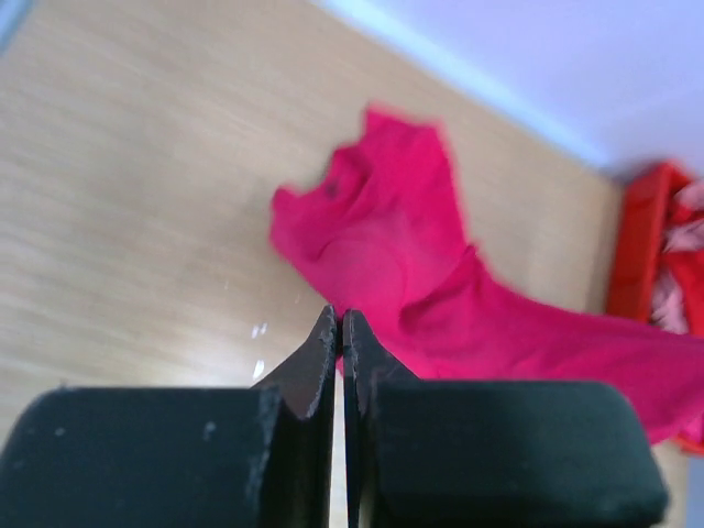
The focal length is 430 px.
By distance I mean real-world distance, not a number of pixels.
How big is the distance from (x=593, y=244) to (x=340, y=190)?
17.88 inches

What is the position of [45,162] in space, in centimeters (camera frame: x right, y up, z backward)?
(-30.1, 10.2, -41.8)

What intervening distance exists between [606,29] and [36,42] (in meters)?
0.65

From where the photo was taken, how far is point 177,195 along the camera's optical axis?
0.46 meters

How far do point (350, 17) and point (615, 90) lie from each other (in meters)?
0.40

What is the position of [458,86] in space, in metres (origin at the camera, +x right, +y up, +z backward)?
(0.158, 0.271, -0.646)

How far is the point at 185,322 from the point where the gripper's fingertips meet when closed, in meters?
0.34

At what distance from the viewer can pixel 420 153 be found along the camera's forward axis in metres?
0.58

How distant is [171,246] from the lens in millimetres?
452

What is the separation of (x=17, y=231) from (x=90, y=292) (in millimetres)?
85

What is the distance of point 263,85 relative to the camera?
0.52m

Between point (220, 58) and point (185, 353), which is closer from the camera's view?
point (185, 353)

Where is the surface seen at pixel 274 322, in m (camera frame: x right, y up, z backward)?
(-0.088, -0.063, -0.483)

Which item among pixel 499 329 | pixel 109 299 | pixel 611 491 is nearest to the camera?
pixel 611 491

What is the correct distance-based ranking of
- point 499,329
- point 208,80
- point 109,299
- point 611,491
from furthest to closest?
point 499,329, point 208,80, point 109,299, point 611,491

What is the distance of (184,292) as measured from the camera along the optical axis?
0.45 metres

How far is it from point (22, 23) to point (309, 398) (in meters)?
0.55

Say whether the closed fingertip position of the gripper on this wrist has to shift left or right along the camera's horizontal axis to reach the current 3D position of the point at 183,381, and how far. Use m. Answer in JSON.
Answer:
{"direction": "left", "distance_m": 0.170}

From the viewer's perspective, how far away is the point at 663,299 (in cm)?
62.2

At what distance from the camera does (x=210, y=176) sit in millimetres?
480

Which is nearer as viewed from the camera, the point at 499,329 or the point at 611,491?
the point at 611,491

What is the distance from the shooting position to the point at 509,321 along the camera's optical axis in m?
0.56

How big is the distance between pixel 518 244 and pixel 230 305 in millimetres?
426

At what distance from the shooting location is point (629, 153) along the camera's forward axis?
0.73m

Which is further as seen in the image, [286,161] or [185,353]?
[286,161]

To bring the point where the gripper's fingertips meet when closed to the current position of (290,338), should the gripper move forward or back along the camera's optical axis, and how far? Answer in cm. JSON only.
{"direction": "forward", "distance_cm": 33.9}

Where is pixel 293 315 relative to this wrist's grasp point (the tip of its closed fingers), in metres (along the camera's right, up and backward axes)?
(-0.065, -0.037, -0.344)
